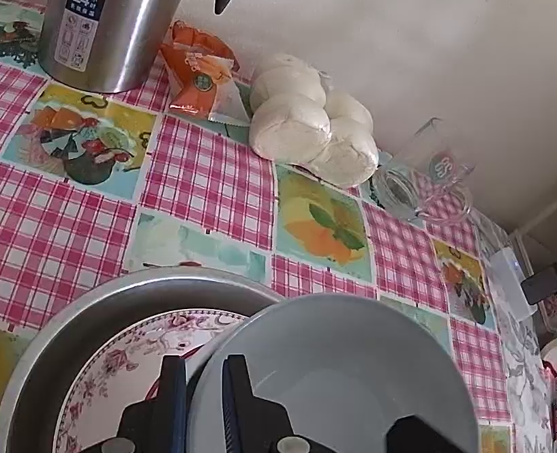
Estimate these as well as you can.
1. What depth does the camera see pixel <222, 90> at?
41.1 centimeters
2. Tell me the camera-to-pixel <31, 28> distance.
38.0 centimeters
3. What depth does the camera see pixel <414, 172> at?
48.8 centimeters
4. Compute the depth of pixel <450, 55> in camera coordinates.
53.3 centimeters
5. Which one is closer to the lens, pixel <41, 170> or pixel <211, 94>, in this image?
pixel <41, 170>
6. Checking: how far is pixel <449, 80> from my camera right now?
56.5 centimeters
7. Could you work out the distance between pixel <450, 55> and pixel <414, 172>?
20.5 centimeters
